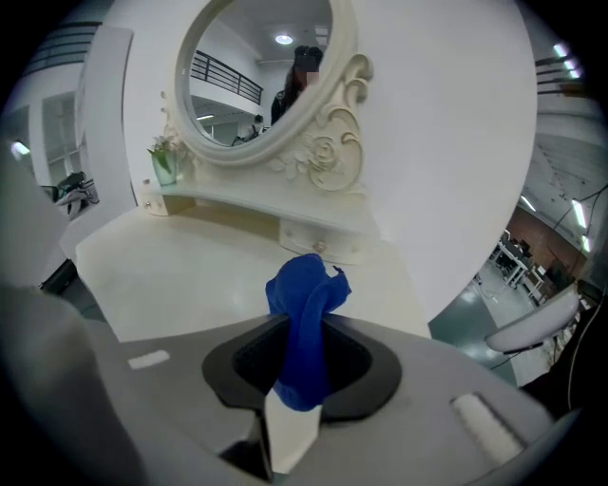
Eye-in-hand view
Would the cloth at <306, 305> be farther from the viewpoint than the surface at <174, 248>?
No.

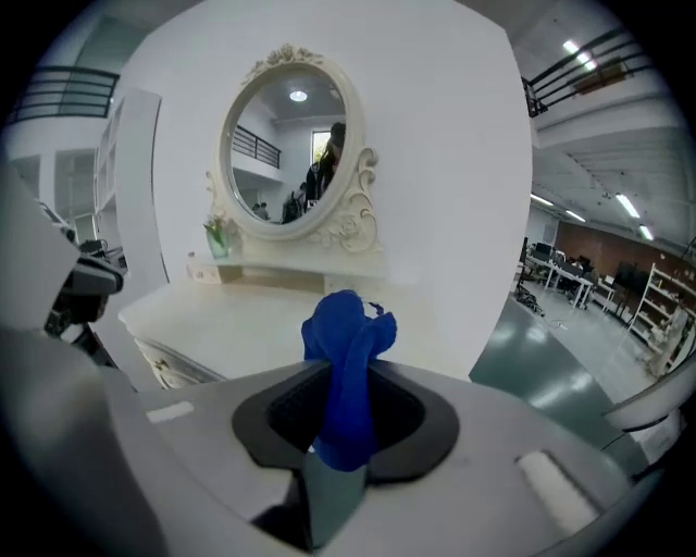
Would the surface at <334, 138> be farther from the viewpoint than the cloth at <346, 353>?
Yes.

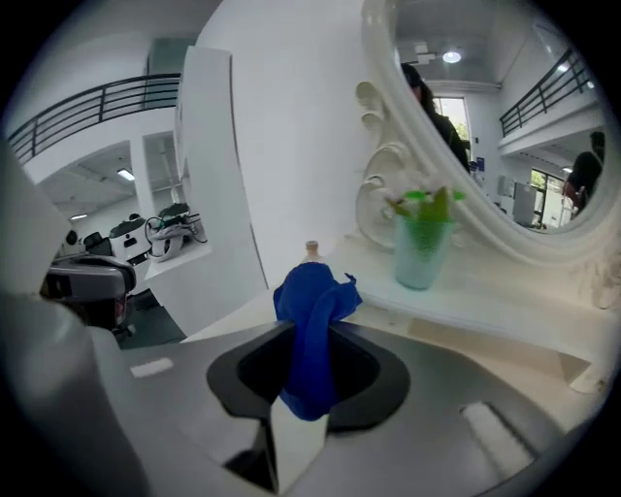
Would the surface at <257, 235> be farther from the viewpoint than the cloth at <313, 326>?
Yes.

